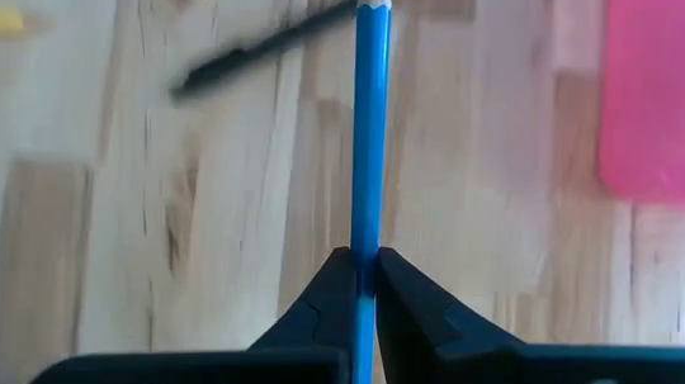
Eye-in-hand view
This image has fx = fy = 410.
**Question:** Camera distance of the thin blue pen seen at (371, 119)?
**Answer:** 9.2 centimeters

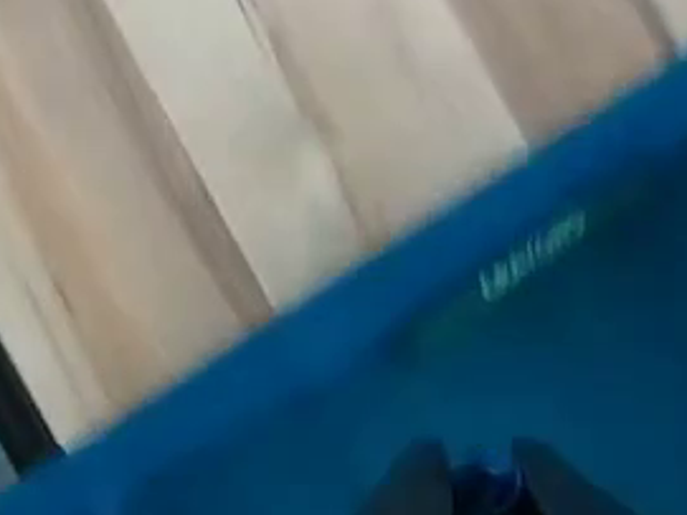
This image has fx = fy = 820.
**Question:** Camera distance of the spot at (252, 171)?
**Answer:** 24.7 centimeters

